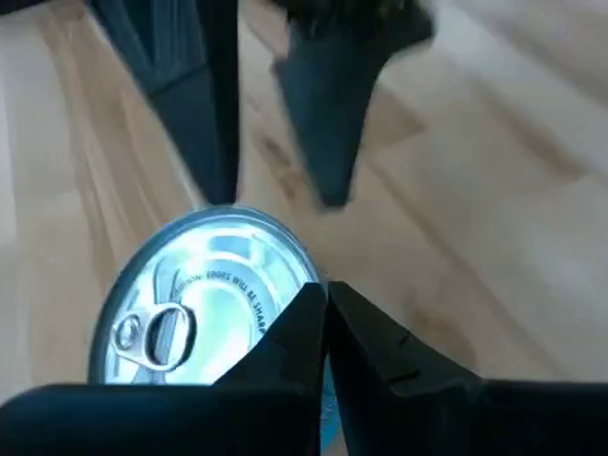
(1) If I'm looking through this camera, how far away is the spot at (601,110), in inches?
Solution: 8.7
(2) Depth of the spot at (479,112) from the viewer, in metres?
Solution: 0.228
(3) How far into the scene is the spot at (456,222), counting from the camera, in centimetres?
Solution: 18.8
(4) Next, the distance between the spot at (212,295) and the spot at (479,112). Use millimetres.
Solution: 183
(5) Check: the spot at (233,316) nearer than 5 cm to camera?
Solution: No.
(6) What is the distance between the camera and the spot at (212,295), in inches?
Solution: 4.8
